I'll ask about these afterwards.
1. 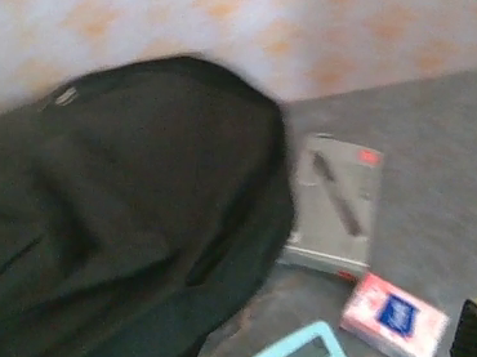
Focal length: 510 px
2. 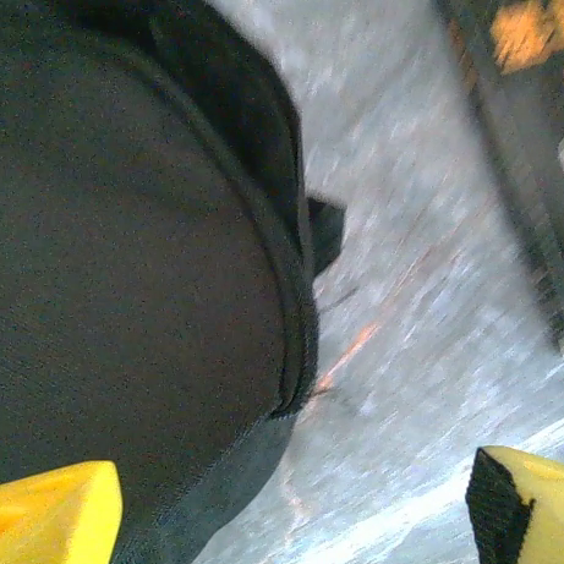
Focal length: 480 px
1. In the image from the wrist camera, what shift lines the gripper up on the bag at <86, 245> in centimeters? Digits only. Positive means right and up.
[-6.5, 2.1]
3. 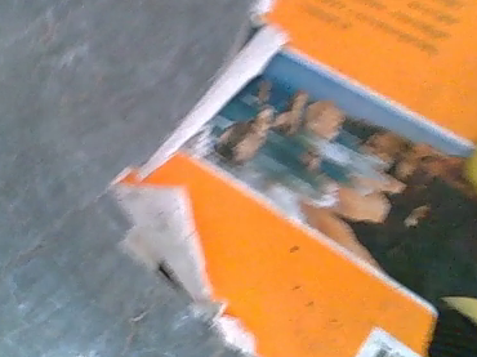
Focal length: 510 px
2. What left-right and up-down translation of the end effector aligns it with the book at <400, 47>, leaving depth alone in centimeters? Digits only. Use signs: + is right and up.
[6.6, 2.5]
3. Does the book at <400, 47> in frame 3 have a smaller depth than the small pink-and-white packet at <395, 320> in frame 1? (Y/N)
Y.
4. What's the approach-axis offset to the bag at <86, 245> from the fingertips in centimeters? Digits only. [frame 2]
7.2
